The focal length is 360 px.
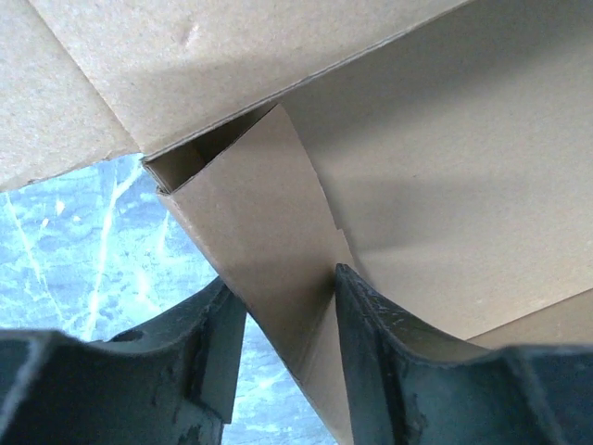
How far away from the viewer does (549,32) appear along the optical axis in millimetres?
147

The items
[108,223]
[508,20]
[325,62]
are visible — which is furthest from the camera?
[108,223]

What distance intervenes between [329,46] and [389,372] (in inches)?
2.92

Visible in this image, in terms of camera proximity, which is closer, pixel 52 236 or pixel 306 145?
pixel 306 145

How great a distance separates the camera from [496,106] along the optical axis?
158 mm

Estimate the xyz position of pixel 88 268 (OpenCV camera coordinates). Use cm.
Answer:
(-11.7, 2.4, 20.3)

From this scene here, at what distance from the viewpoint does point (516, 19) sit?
0.473ft

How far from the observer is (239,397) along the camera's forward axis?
23.7 centimetres

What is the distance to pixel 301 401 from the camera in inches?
9.42

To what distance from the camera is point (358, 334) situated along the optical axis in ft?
0.34

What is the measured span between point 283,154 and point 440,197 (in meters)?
0.08

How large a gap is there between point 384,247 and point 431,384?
0.443 feet

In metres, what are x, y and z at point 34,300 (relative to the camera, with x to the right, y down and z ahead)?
(-0.152, 0.044, 0.209)

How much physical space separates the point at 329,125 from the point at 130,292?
0.483 feet

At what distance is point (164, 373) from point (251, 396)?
194 millimetres

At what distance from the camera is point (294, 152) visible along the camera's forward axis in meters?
0.15

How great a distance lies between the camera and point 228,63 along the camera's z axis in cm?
8.6

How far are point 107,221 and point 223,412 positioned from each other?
132mm

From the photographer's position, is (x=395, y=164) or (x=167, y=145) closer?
(x=167, y=145)

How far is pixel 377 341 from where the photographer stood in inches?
3.14

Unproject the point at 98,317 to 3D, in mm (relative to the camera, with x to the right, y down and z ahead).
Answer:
(-117, 55, 213)

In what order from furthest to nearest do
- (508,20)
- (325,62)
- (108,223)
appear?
1. (108,223)
2. (508,20)
3. (325,62)

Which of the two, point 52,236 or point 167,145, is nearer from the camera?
point 167,145
